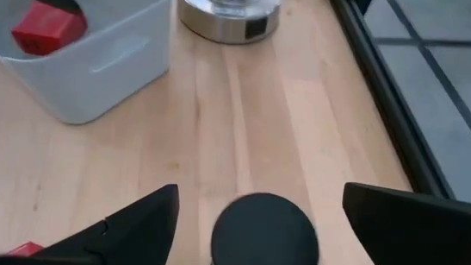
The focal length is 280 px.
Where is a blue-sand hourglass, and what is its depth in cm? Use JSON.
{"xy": [264, 248], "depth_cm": 11.8}
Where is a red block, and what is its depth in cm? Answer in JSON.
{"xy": [46, 28], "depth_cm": 26.8}
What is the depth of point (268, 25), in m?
0.33
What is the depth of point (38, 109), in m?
0.26
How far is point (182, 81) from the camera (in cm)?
29.2
